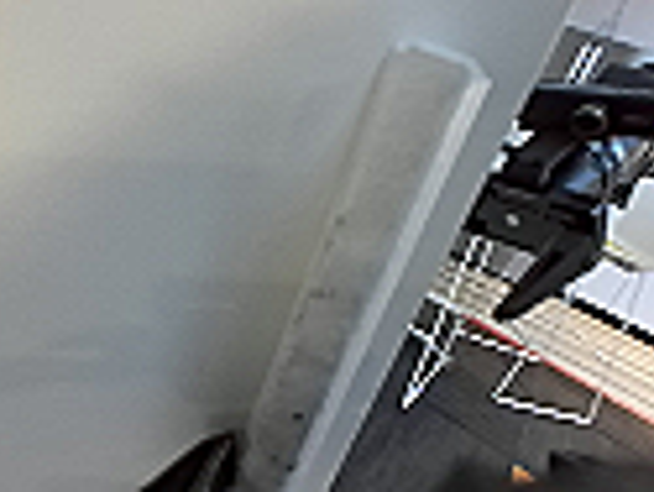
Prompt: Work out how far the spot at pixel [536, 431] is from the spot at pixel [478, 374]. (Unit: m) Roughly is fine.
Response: They're about 0.3m apart.

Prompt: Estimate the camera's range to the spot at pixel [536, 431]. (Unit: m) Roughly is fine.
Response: Estimated at 2.0m.

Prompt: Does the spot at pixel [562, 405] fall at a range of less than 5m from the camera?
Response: Yes

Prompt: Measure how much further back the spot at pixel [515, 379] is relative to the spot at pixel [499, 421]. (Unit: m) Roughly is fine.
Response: Something like 0.4m.

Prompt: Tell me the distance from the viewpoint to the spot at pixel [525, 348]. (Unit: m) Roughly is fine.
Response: Its depth is about 2.6m.

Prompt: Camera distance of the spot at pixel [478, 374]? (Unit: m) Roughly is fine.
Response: Around 2.2m.

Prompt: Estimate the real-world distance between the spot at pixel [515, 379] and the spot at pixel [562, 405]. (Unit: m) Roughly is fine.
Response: Roughly 0.2m in a straight line.

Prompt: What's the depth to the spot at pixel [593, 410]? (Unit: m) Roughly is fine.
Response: Close to 2.3m.

